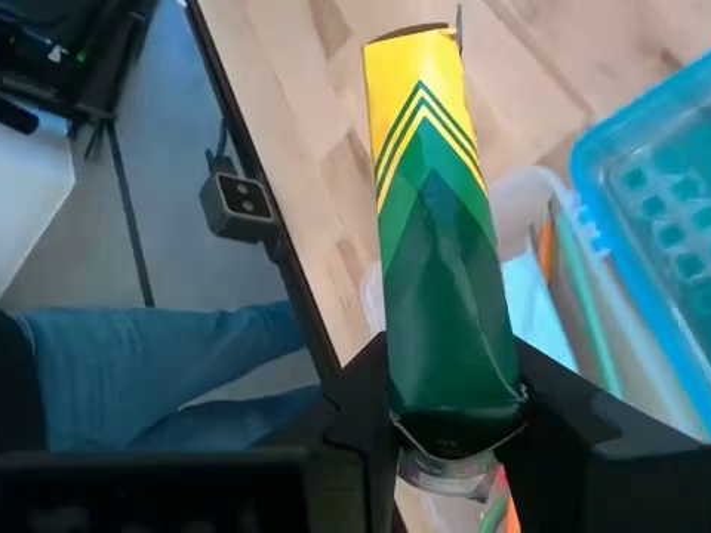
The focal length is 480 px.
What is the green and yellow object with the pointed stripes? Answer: a small cardboard box
Compute the depth of the yellow-green stick at [430, 222] in camera coordinates. (Unit: millimetres) Answer in JSON. Answer: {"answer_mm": 87}
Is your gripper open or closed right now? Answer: It is closed around an object.
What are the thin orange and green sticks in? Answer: a clear plastic bin
